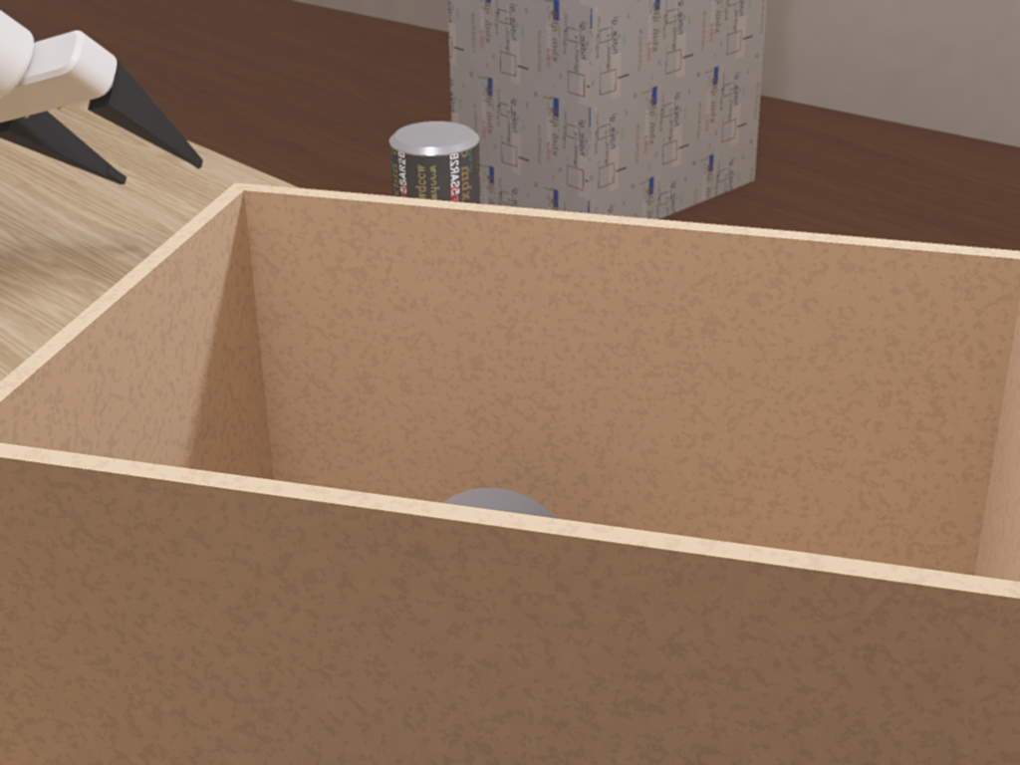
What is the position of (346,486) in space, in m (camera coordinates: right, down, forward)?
(-0.087, 0.055, 0.797)

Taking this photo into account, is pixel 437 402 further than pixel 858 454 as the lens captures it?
Yes

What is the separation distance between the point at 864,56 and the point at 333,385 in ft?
9.946

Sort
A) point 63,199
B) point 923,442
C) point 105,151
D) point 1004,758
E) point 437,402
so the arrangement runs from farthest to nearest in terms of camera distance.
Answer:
point 105,151
point 63,199
point 437,402
point 923,442
point 1004,758

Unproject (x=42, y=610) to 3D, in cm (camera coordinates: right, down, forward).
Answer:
(-16.8, 8.2, 53.9)

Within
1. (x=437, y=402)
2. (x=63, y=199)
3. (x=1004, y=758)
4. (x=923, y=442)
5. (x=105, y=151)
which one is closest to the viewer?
(x=1004, y=758)

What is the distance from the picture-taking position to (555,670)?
49.1 centimetres

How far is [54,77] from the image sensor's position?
99.0 centimetres

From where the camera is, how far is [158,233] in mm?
1258

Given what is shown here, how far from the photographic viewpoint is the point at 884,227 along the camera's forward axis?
2996mm

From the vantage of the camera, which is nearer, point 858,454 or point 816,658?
point 816,658

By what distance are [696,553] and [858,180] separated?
2.898m

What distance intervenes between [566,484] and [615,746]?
270 mm

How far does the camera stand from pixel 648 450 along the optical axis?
738 millimetres

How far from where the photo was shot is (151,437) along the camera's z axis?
2.177ft

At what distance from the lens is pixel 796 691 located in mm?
469

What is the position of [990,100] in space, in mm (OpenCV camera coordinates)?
(1090, -640, 3400)

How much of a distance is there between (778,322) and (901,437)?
0.081 m

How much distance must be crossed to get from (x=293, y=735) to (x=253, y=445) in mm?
263

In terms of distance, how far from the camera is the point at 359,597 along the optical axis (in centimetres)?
49.8

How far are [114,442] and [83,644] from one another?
11.3 centimetres

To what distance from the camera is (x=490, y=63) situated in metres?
2.939

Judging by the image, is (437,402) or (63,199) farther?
(63,199)
